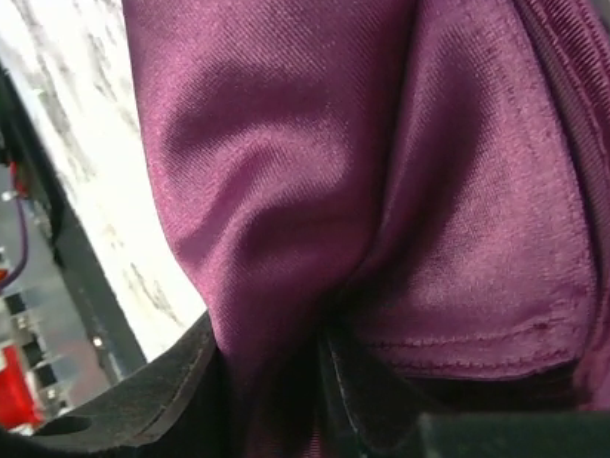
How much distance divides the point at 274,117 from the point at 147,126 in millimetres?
29

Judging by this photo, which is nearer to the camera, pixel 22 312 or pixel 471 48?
pixel 471 48

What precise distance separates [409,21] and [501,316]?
49mm

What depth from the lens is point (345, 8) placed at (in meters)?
0.087

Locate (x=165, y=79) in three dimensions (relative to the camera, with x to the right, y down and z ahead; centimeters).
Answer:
(-2.5, -2.7, 10.5)

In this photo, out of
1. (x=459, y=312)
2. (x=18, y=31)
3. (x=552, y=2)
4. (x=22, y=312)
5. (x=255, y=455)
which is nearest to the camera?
(x=552, y=2)

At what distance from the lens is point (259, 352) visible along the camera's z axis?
0.112 metres

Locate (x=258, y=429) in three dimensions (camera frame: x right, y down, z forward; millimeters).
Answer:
(-10, 41, 119)

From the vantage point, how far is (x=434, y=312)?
10.3 centimetres

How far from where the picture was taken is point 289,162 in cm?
10.0

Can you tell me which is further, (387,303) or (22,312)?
(22,312)

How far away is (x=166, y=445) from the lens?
7.2 centimetres

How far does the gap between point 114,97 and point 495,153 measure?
188 mm

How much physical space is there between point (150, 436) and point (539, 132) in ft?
0.210

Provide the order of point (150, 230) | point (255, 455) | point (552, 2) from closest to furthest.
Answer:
point (552, 2) → point (255, 455) → point (150, 230)

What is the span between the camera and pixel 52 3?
26.4cm

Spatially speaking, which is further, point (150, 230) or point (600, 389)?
point (150, 230)

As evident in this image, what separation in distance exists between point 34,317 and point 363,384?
2.655ft

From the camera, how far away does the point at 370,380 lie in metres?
0.091

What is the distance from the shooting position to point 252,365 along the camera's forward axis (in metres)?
0.112

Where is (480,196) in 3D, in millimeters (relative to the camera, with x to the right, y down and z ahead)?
(27, -5, 91)

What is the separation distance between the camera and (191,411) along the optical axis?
3.42 inches
